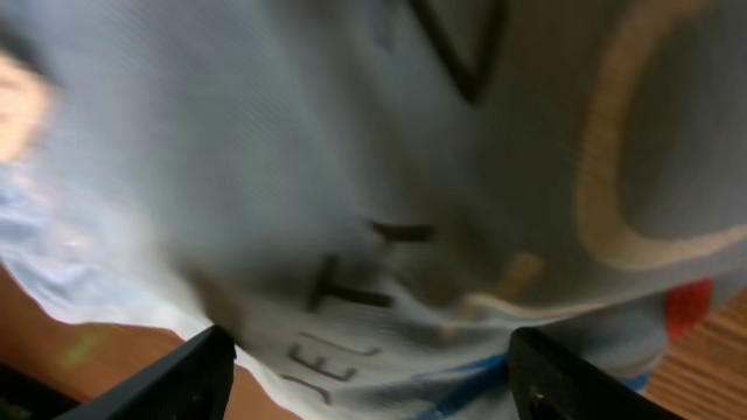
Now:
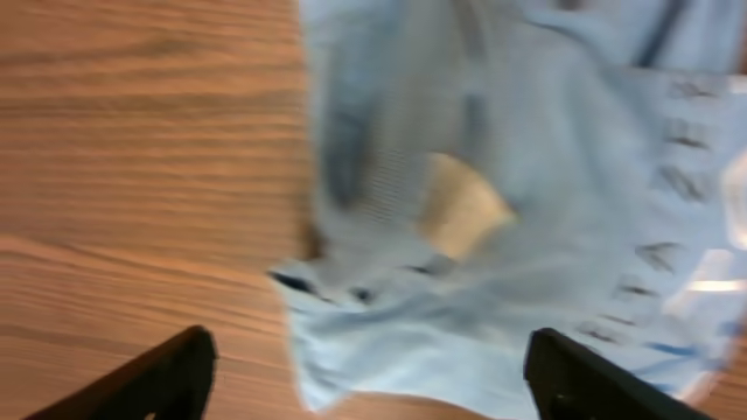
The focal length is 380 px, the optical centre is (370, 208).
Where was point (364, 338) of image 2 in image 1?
out of view
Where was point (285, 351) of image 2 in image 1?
out of view
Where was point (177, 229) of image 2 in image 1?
out of view
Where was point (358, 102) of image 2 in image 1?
out of view
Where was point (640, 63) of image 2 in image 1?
out of view
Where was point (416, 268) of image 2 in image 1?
out of view
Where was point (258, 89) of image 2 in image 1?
out of view
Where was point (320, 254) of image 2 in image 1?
out of view
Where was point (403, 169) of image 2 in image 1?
out of view
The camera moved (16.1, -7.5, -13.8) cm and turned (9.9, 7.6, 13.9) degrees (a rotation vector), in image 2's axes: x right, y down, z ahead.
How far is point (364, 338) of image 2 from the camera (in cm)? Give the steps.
Same point in image 1: out of view, so can't triangulate
Estimated depth ≈ 23.1 cm
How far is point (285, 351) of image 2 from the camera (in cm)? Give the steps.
Same point in image 1: out of view, so can't triangulate
Estimated depth ≈ 24.3 cm
